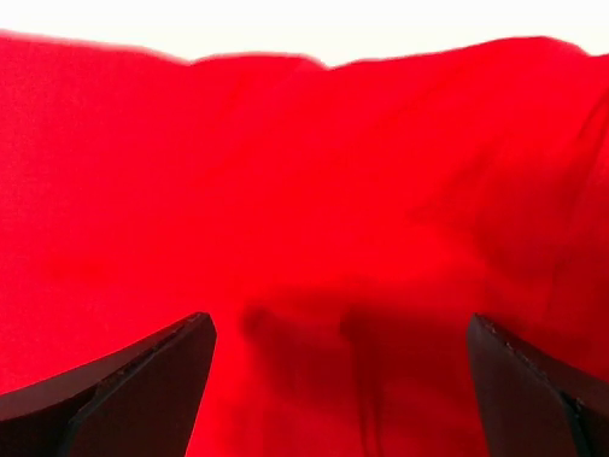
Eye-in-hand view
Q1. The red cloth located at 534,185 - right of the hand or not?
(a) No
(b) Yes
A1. (b)

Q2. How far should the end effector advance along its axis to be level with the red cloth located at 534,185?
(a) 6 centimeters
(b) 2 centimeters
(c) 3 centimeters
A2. (c)

